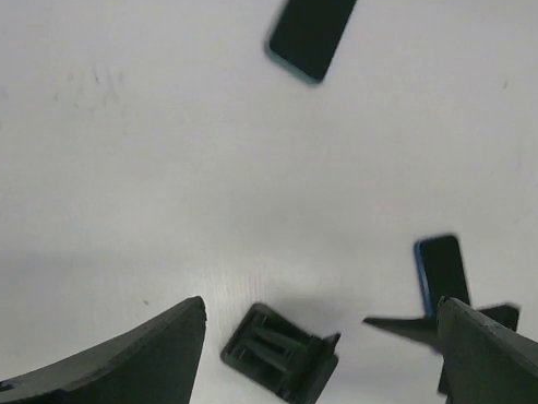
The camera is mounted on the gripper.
Question: The gripper must shift which way to line up with the phone at <307, 34>, left or right?
Answer: left

Question: Say the depth of the phone at <307, 34>. I need it in meters.
Answer: 0.461 m

